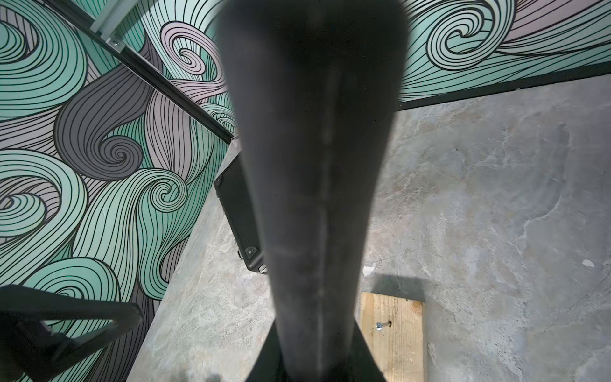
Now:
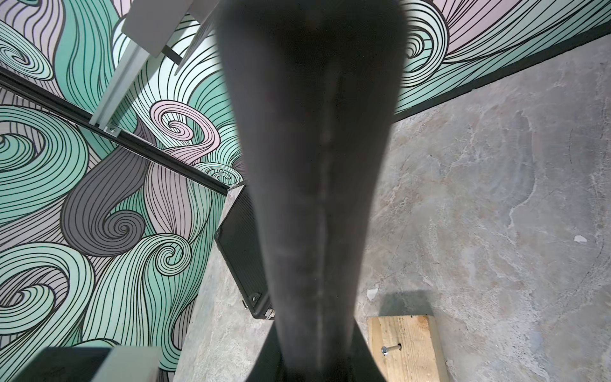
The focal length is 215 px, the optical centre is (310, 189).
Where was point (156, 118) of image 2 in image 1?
[167, 41]
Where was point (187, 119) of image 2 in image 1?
[202, 50]
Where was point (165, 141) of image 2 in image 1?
[173, 70]
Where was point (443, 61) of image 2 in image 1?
[496, 49]
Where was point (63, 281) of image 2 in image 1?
[55, 195]
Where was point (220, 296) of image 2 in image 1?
[213, 241]
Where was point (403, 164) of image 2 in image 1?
[425, 152]
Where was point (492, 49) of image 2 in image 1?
[553, 48]
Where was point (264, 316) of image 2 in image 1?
[258, 270]
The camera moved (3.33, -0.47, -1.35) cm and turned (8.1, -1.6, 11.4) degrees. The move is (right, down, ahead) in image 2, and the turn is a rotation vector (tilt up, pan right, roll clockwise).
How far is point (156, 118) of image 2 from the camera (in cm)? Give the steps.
In image 1: (167, 41)
Lens distortion: small, but non-square pixels can throw off triangulation
Depth ≈ 58.0 cm
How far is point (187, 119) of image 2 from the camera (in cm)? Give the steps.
In image 1: (202, 50)
Lens distortion: small, but non-square pixels can throw off triangulation
Depth ≈ 57.3 cm
